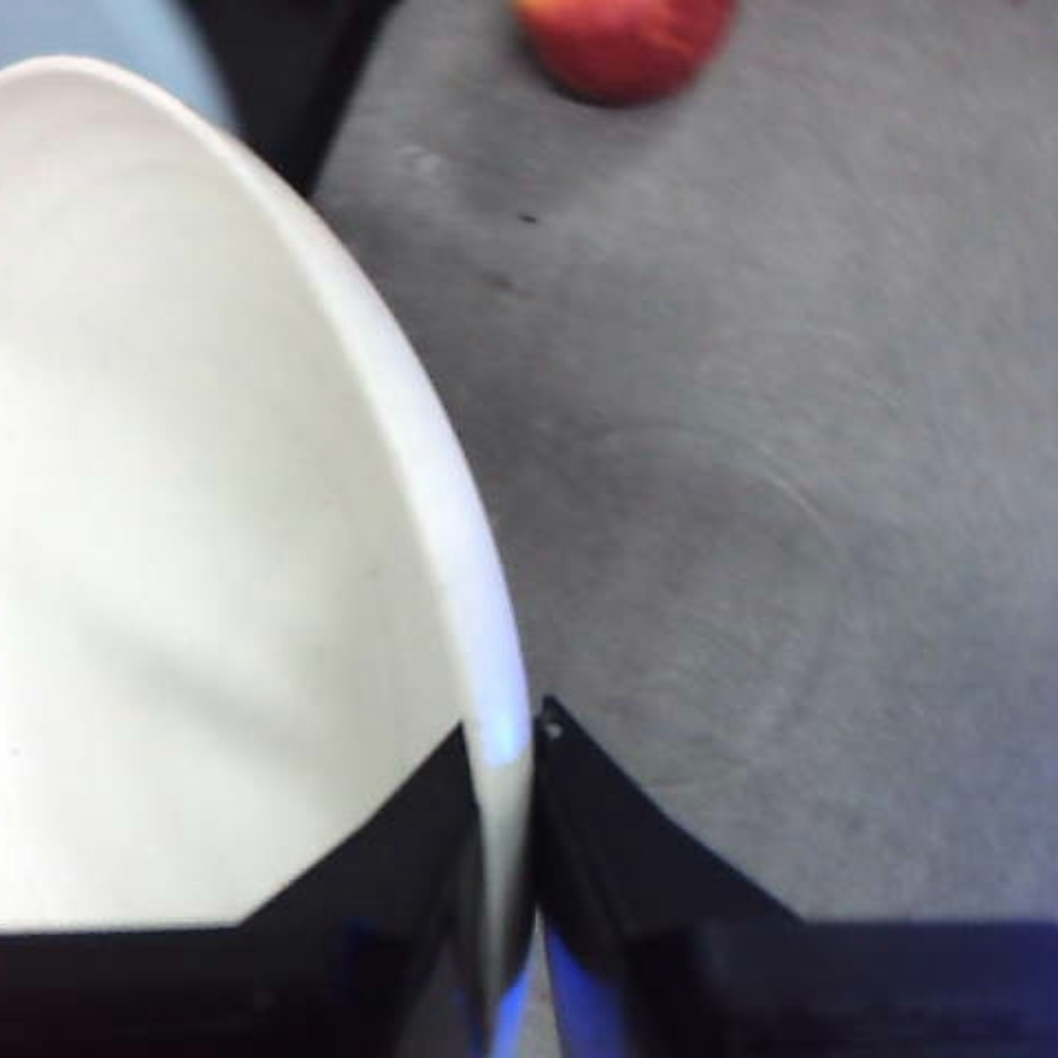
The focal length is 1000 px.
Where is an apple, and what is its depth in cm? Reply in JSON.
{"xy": [611, 49], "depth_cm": 30.6}
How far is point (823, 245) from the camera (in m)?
0.320
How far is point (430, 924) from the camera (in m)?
0.080
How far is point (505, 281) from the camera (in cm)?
35.7
